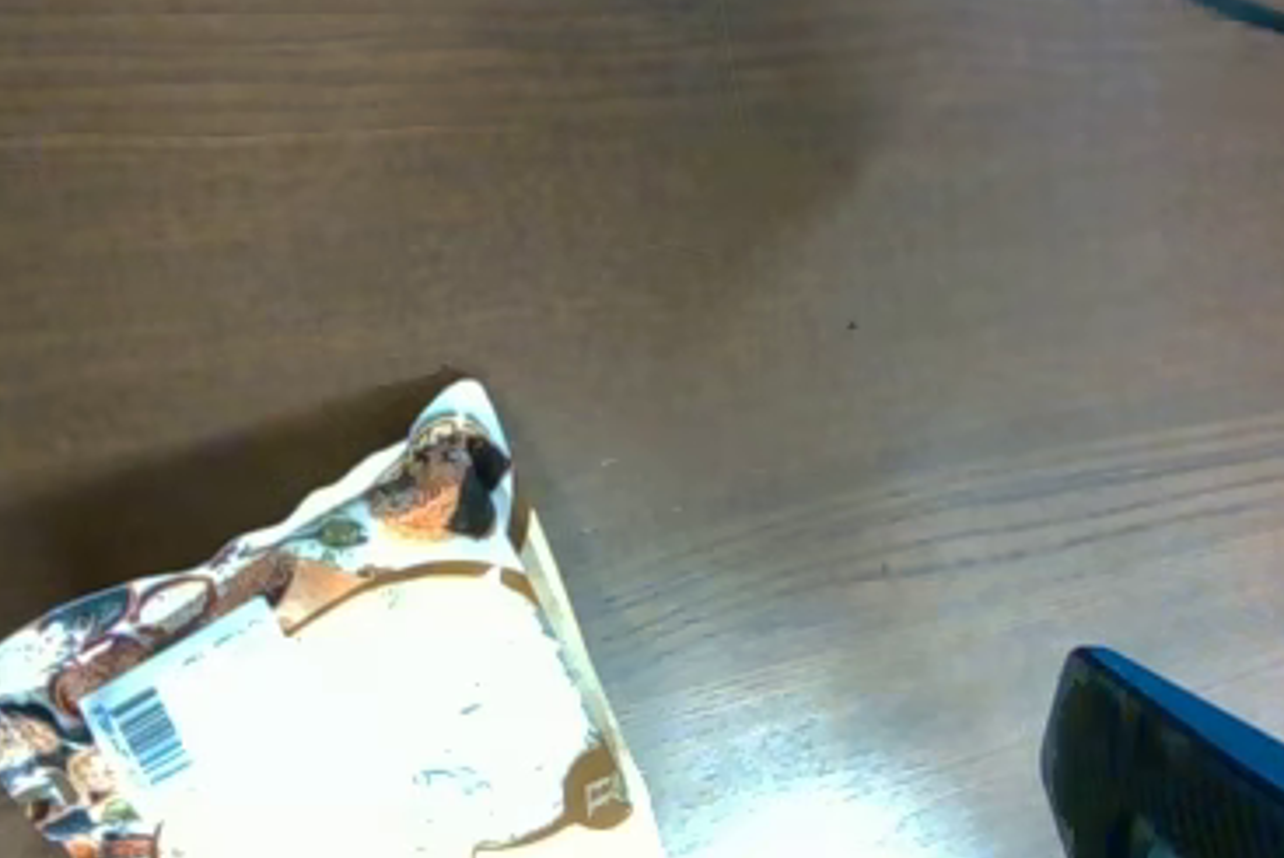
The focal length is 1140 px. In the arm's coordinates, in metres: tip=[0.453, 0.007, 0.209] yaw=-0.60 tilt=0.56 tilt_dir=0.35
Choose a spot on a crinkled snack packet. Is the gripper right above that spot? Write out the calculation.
Crinkled snack packet: pixel (299, 737)
Going straight down, the gripper lands at: (207, 433)
Gap right in the picture ≈ 0.020 m
Gap up in the picture ≈ -0.076 m
Picture right, in the arm's axes = (cos(yaw), sin(yaw)) = (cos(-0.60), sin(-0.60)) = (0.825, -0.565)
Picture up, in the arm's axes = (-sin(yaw), cos(yaw)) = (0.565, 0.825)
Move = gap right × picture right + gap up × picture up = 0.020 × (0.825, -0.565) + (-0.076) × (0.565, 0.825) = (-0.026, -0.074) m
Target = tip + move = (0.453, 0.007) + (-0.026, -0.074) = (0.427, -0.067) m
Distance to move = √((-0.026)² + (-0.074)²) = 0.078 m
Lined up (within 0.02 m)? 0.078 ≥ 0.02, so no
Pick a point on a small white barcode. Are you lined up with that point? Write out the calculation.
Small white barcode: pixel (145, 719)
Going straight down, the gripper lands at: (207, 433)
Gap right in the picture ≈ -0.017 m
Gap up in the picture ≈ -0.065 m
Picture right, in the arm's axes = (cos(yaw), sin(yaw)) = (cos(-0.60), sin(-0.60)) = (0.825, -0.565)
Picture up, in the arm's axes = (-sin(yaw), cos(yaw)) = (0.565, 0.825)
Move = gap right × picture right + gap up × picture up = -0.017 × (0.825, -0.565) + (-0.065) × (0.565, 0.825) = (-0.051, -0.044) m
Target = tip + move = (0.453, 0.007) + (-0.051, -0.044) = (0.402, -0.037) m
Distance to move = √((-0.051)² + (-0.044)²) = 0.067 m
Lined up (within 0.02 m)? 0.067 ≥ 0.02, so no
